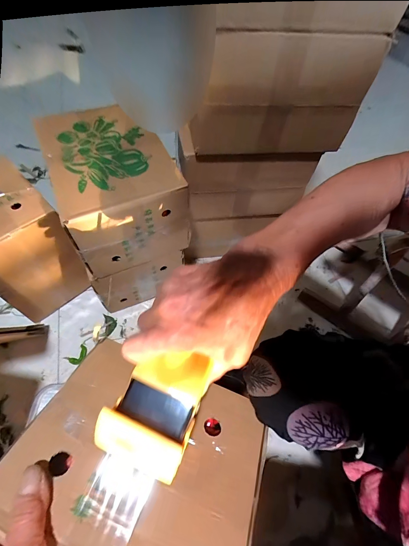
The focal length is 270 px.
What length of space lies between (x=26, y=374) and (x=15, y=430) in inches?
4.54

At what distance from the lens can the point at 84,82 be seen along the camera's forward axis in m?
1.34

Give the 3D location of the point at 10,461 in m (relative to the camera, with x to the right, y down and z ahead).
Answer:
(-0.164, 0.159, 0.230)

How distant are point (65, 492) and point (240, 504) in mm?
147

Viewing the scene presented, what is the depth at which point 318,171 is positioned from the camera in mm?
662

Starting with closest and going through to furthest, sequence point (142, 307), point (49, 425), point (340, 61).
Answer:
point (49, 425) → point (340, 61) → point (142, 307)

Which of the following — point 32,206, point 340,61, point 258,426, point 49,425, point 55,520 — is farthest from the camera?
point 32,206

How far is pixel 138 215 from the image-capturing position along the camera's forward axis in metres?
0.48

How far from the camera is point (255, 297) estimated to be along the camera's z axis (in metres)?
0.21

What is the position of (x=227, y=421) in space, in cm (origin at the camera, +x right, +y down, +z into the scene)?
(2.5, 15.8, 28.9)

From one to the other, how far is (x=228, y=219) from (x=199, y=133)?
0.25 m

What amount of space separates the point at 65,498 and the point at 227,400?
6.60 inches

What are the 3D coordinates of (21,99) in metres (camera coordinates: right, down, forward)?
(-0.828, -0.782, 1.231)

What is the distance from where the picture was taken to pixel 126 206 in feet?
1.50

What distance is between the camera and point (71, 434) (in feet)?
0.82

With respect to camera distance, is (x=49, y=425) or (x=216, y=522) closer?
(x=216, y=522)

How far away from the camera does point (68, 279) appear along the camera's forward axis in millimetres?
714

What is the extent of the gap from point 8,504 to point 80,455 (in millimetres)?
54

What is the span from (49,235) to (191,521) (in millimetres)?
546

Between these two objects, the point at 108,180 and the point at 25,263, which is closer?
the point at 108,180

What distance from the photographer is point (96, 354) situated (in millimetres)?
317

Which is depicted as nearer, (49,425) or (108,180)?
(49,425)

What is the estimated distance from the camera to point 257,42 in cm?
39.0
